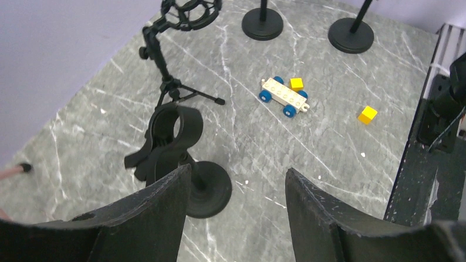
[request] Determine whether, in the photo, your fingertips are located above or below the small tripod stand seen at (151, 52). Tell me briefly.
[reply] The fingertips appear below the small tripod stand seen at (151, 52) in the photo.
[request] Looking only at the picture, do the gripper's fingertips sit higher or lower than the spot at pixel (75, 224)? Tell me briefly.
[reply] In the picture, the gripper's fingertips appear higher than the spot at pixel (75, 224).
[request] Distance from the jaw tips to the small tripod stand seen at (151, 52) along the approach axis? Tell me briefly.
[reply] About 29.7 cm along the axis.
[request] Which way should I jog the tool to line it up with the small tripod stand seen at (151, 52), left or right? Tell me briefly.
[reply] left
